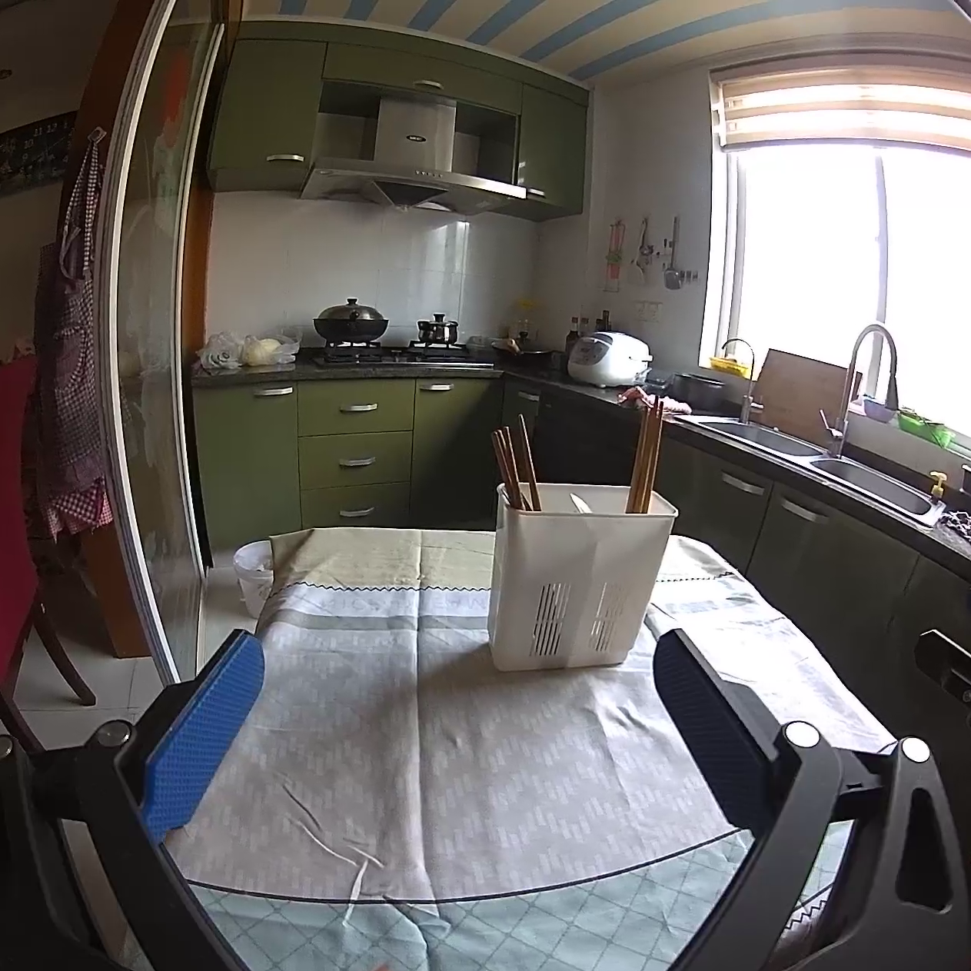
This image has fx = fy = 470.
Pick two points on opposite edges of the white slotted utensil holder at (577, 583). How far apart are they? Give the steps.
True span ≈ 16.2 cm
Edges: (575, 666), (588, 485)
Apparent span = √((588 − 575)² + (666 − 485)²) = 181 px
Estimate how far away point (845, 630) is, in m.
0.737
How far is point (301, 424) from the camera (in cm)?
171.0
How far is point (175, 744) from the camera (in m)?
0.067
